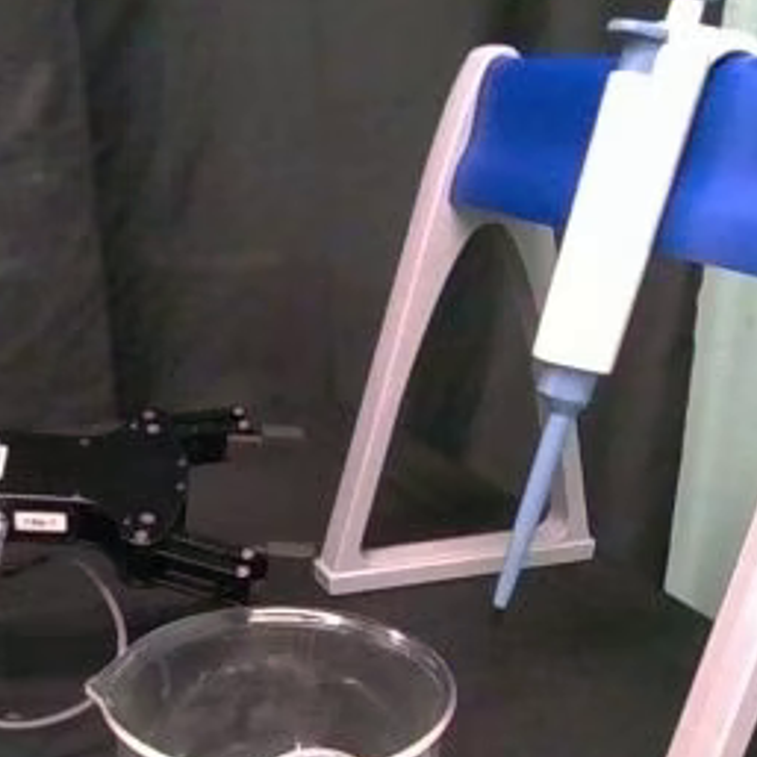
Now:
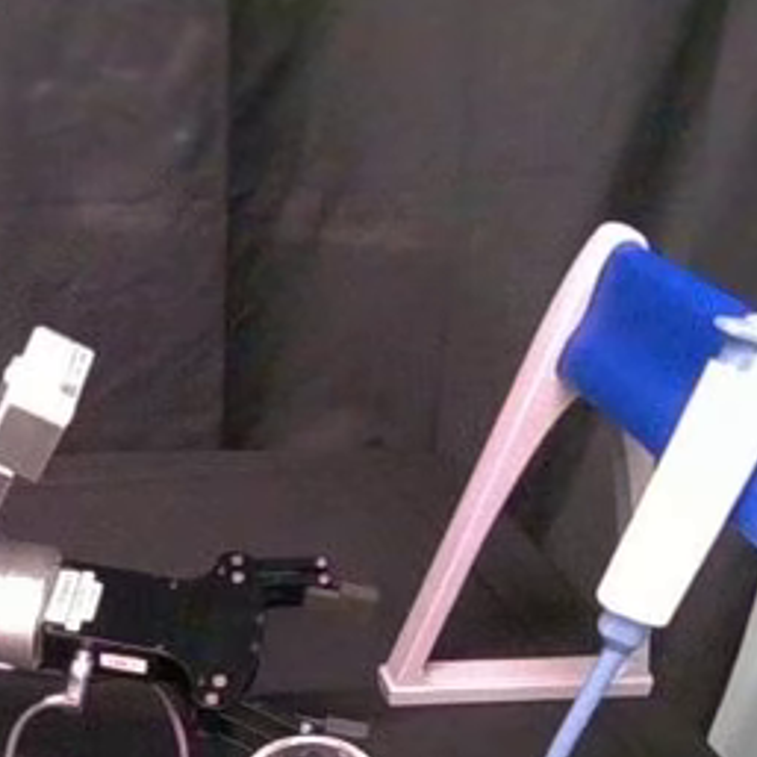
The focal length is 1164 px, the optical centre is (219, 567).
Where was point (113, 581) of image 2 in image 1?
[19, 444]
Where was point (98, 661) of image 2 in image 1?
[12, 522]
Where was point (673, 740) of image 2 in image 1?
[626, 591]
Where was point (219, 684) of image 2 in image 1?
[147, 522]
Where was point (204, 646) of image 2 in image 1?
[126, 492]
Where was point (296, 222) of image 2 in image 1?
[164, 175]
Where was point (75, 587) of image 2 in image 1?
out of view
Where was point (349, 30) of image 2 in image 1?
out of view
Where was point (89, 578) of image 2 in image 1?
out of view
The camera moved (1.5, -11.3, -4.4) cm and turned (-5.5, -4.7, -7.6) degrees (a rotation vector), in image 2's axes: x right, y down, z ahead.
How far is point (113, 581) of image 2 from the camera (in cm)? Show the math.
In image 1: (19, 444)
Lens distortion: small
Corrected for the turn = (19, 444) rotated by (5.5, 4.7, 7.6) degrees = (139, 312)
Parallax in y = 312 − 581 = -269 px
Pixels from centre = 312 − 567 = -255 px
Depth = (focal length × move down − pixels from centre × move ahead) / parallax = (1164 × (-11.3) − (-255) × (-4.4)) / (-269) = (-13153.2 − 1122) / (-269) = -14275.2 / (-269) = 53.1 cm
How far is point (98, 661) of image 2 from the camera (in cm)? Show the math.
In image 1: (12, 522)
Lens distortion: small
Corrected for the turn = (12, 522) rotated by (5.5, 4.7, 7.6) degrees = (123, 390)
Parallax in y = 390 − 661 = -271 px
Pixels from centre = 390 − 567 = -177 px
Depth = (focal length × move down − pixels from centre × move ahead) / parallax = (1164 × (-11.3) − (-177) × (-4.4)) / (-271) = (-13153.2 − 778.8) / (-271) = -13932 / (-271) = 51.4 cm
